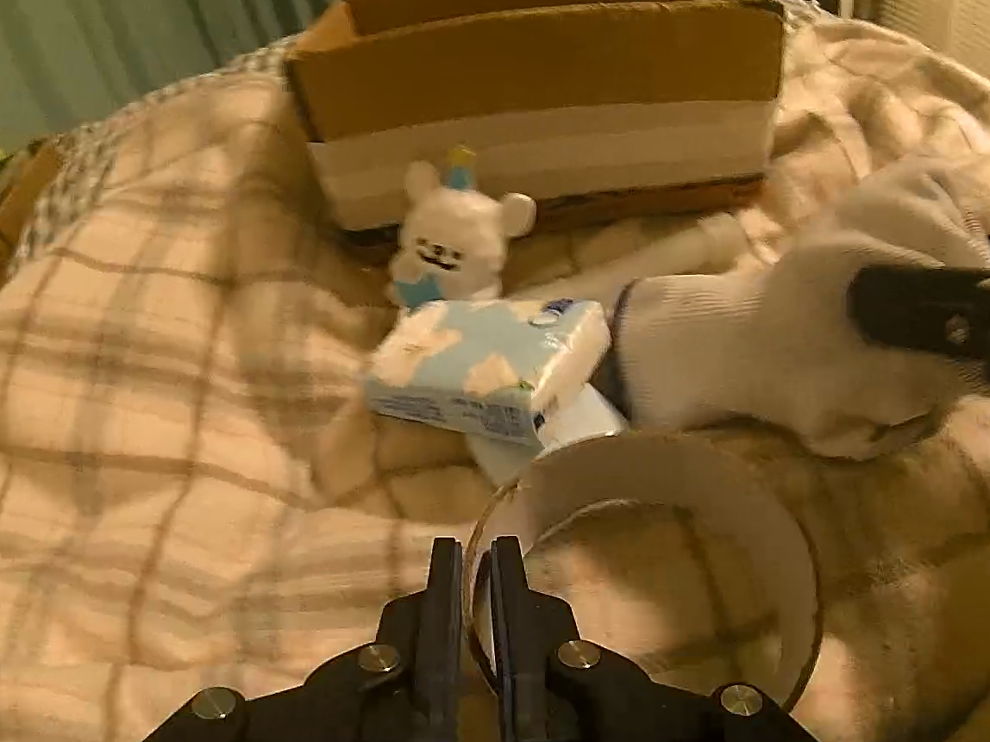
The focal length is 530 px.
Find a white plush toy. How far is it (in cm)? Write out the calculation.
Position in the image: (457, 233)
Edge pixels: (400, 228), (508, 247)
Span in pixels = √((508 - 400)² + (247 - 228)²) = 110 px
True span ≈ 4.4 cm
Depth = focal length × true span / span in pixels = 530 × 4.4 / 110 = 21.2 cm
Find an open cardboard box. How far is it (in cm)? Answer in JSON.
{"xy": [541, 86], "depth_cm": 17.7}
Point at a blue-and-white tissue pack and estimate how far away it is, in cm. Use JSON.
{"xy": [490, 364], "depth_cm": 15.6}
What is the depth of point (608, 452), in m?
0.133
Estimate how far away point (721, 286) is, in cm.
15.0
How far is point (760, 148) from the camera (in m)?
0.203
